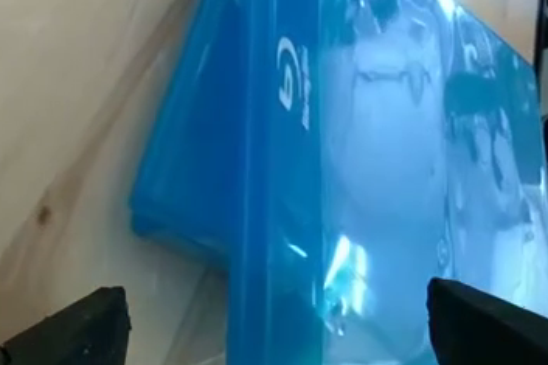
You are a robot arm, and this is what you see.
Input: If we only count the gripper's forward direction, how far is the blue case located at (396, 184) from the fingertips, in cm? Roughly is fine. Use a full sentence.
Output: For the fingertips to be even with the blue case located at (396, 184), the arm must advance 4 cm.
Input: In this wrist-cam shot, should you move up or down to point straight at the blue case located at (396, 184)? Use a full sentence.
Output: Going by the hand-eye camera, the hand must shift toward the blue case located at (396, 184) up.
Input: Which way should the end effector shift to line up with the blue case located at (396, 184), left or right? Use a full sentence.
Output: In this image, the blue case located at (396, 184) sits on the gripper's right.
